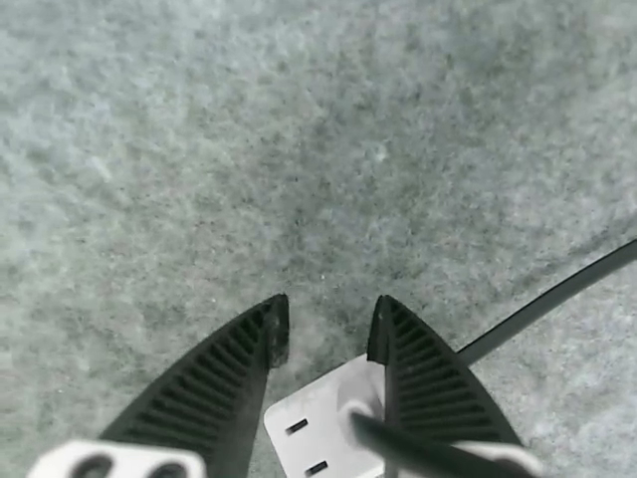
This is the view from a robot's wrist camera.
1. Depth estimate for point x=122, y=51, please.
11.8 cm
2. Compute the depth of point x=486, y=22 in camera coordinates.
12.0 cm
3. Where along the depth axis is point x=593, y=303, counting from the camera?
14.7 cm
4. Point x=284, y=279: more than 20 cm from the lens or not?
no
